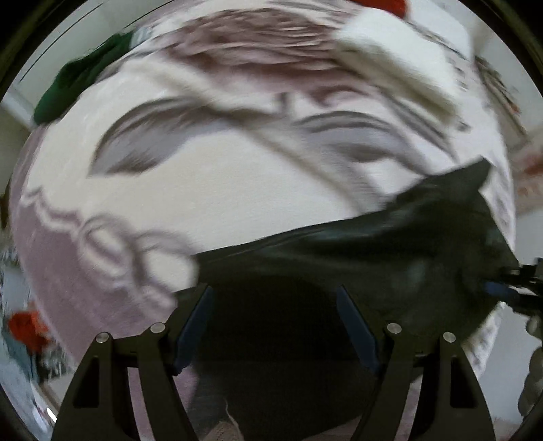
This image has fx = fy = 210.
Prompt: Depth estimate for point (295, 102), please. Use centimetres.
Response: roughly 22.9 centimetres

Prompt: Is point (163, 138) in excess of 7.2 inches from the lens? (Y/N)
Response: Y

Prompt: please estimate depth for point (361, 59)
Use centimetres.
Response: roughly 22.0 centimetres

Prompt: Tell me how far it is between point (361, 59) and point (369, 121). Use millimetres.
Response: roughly 126 millimetres

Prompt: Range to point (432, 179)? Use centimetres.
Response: roughly 21.5 centimetres

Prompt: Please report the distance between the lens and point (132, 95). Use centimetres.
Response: roughly 24.7 centimetres

